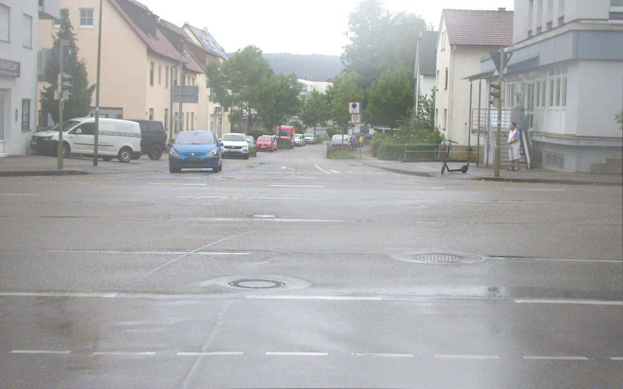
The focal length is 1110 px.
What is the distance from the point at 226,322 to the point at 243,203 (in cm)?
1267

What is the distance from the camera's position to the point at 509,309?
39.2 feet

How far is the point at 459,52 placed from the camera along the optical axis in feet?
243

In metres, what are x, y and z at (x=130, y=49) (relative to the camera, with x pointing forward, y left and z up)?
(65.76, 10.57, 8.31)

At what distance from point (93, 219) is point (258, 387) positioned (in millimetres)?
12866

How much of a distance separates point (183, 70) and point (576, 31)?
4415 cm

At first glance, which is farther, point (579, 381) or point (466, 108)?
point (466, 108)

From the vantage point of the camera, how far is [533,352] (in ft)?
30.8

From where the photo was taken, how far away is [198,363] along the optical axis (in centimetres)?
880

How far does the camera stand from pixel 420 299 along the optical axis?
12525 mm

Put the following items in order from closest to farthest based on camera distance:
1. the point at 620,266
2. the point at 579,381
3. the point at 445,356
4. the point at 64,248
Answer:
the point at 579,381 < the point at 445,356 < the point at 620,266 < the point at 64,248

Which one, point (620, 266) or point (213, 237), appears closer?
point (620, 266)

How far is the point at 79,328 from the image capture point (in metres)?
10.6

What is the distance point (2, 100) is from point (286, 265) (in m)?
27.9

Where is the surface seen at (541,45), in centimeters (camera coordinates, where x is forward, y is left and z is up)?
(4508, -941, 586)

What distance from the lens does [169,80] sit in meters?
72.0

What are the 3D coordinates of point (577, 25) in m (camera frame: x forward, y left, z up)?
(39.09, -9.41, 5.78)

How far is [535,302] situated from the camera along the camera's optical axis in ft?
40.9

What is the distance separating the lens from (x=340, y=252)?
644 inches

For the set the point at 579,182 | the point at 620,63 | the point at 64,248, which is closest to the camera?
the point at 64,248

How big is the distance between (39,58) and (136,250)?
32.2 m

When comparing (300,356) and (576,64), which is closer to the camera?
(300,356)

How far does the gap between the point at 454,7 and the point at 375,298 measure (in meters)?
67.4
